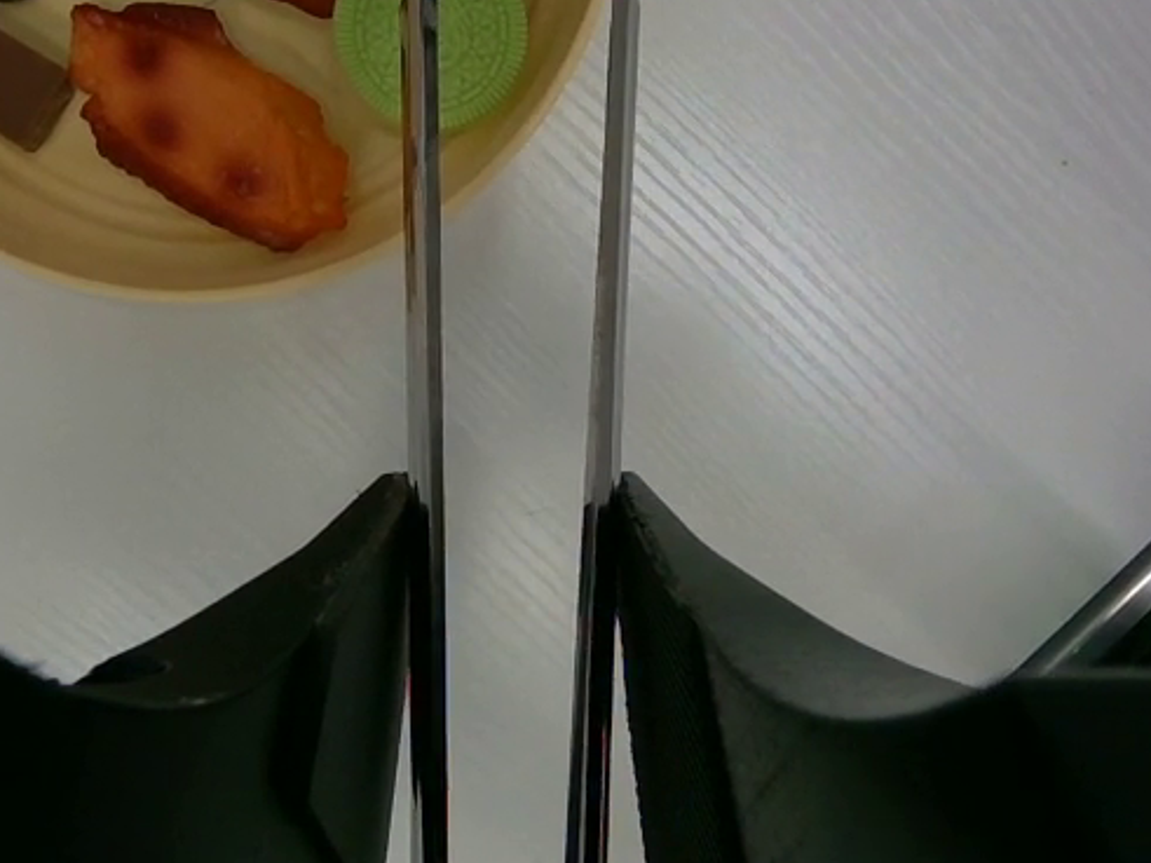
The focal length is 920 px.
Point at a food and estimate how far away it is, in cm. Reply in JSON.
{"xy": [223, 137], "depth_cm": 20.6}
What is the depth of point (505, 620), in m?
0.252
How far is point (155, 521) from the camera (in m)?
0.243
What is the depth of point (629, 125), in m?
0.234
